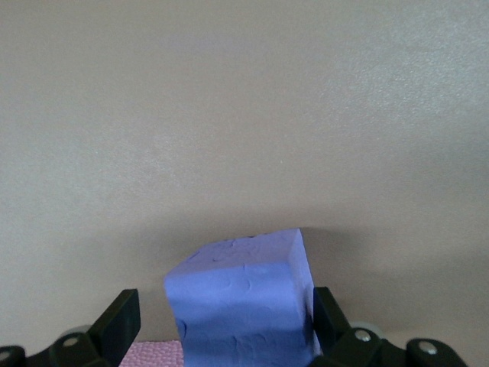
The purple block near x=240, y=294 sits 5.0 centimetres from the gripper's fingertips.
